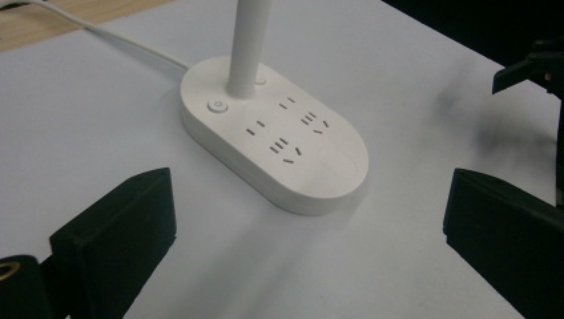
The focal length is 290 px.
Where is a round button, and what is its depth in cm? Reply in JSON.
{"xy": [218, 105], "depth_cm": 23.5}
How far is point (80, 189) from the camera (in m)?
0.20
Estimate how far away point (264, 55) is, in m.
0.34
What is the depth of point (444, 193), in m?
0.28
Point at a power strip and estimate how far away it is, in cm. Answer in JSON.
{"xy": [290, 146], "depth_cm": 22.9}
